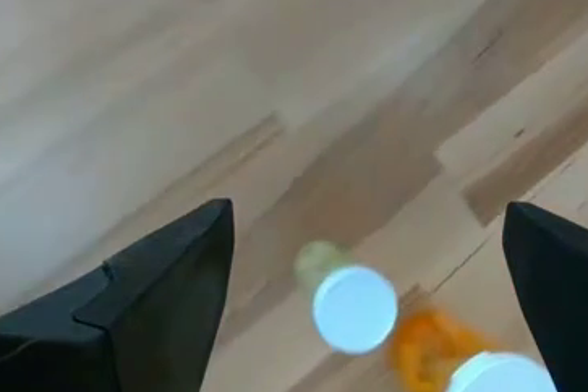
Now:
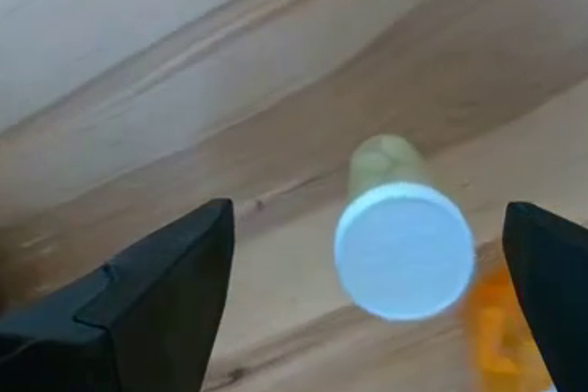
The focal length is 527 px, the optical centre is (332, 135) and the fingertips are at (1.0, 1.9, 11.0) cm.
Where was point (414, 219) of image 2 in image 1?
[358, 286]
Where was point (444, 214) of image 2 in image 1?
[374, 280]
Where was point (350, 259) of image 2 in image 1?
[326, 320]
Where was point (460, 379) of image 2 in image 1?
out of view
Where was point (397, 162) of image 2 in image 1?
[327, 258]
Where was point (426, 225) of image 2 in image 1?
[365, 289]
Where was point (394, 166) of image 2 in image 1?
[326, 261]
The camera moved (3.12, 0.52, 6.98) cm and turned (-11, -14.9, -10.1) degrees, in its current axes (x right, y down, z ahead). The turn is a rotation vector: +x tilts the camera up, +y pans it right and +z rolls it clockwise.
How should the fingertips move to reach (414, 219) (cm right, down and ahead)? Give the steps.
Same point in image 1: (358, 286)
Lens distortion: small
Corrected for the turn = (358, 286) rotated by (11, 14.9, 10.1) degrees = (478, 199)
Shift in x = 478 - 414 = 64 px
Pixels from centre = 478 - 332 = 146 px
Depth = (focal length · move right - pixels from centre · move ahead) / shift = (527 · 3.12 - 146 · 6.98) / 64 = (1644.24 - 1019.08) / 64 = 625.16 / 64 = 9.8 cm
Right of the camera = (x - centre x) · depth / focal length = (414 - 332) · 9.8 / 527 = 1.5 cm
Down from the camera = (y - centre y) · depth / focal length = (219 - 135) · 9.8 / 527 = 1.6 cm
From the fingertips = (right, down, depth) - fingertips = (1.5, 1.6, 9.8) - (1.0, 1.9, 11.0) = (0.5, -0.3, -1.2) cm
Would the fingertips close on that exact spot? yes
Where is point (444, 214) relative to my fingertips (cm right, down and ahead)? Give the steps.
Same point in image 1: (374, 280)
Lens distortion: small
Corrected for the turn = (374, 280) rotated by (11, 14.9, 10.1) degrees = (495, 197)
Shift in x = 495 - 444 = 51 px
Pixels from centre = 495 - 332 = 163 px
Depth = (focal length · move right - pixels from centre · move ahead) / shift = (527 · 3.12 - 163 · 6.98) / 51 = (1644.24 - 1137.74) / 51 = 506.5 / 51 = 9.9 cm
Right of the camera = (x - centre x) · depth / focal length = (444 - 332) · 9.9 / 527 = 2.1 cm
Down from the camera = (y - centre y) · depth / focal length = (214 - 135) · 9.9 / 527 = 1.5 cm
From the fingertips = (right, down, depth) - fingertips = (2.1, 1.5, 9.9) - (1.0, 1.9, 11.0) = (1.1, -0.4, -1.1) cm
Would the fingertips close on that exact spot? yes
